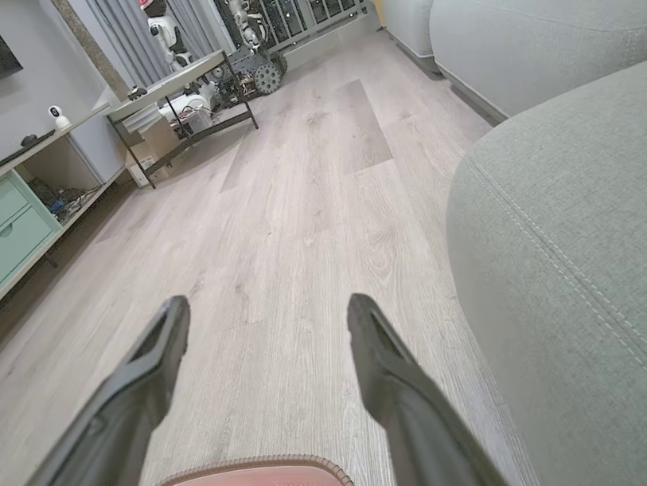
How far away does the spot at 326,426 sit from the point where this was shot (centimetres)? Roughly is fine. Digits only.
65
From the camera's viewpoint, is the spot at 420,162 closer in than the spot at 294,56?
yep
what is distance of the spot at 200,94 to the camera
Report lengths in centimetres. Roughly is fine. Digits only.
328
